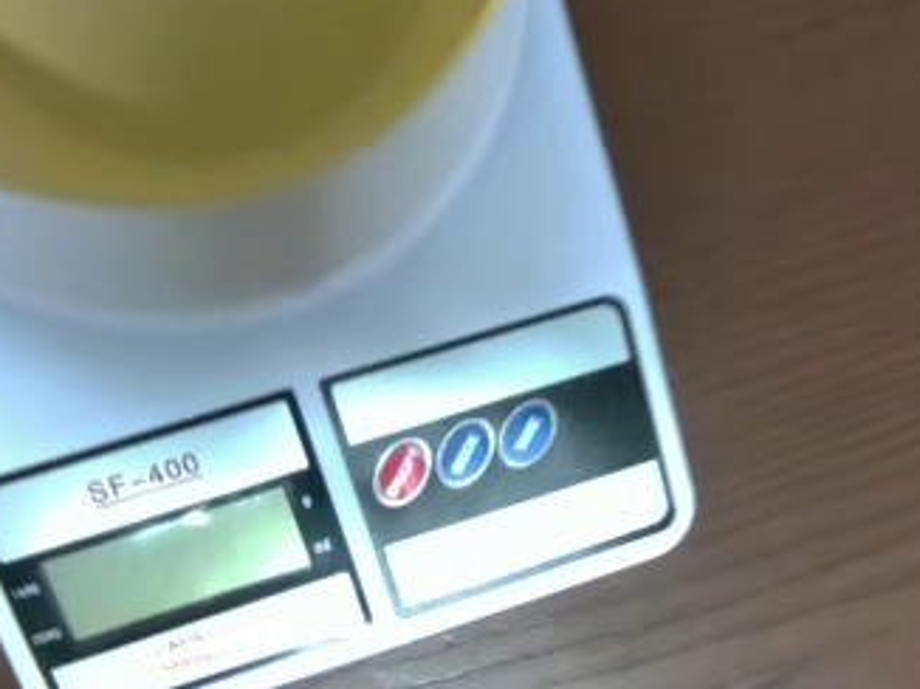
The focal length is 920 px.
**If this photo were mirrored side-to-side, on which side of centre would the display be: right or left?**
Right

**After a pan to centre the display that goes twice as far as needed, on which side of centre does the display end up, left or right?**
Right

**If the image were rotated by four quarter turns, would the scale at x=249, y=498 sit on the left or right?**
Left

